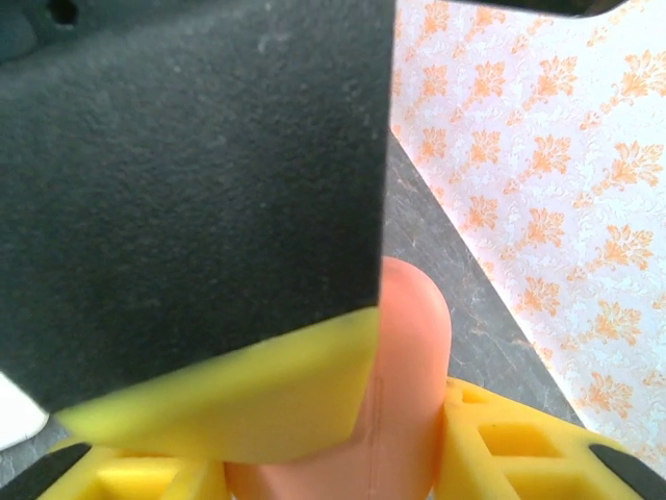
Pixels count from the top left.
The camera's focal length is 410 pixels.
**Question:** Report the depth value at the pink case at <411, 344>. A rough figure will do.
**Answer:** 7 cm

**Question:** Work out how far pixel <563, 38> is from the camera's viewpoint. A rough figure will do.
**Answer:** 49 cm

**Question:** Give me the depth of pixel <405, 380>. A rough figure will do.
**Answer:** 7 cm

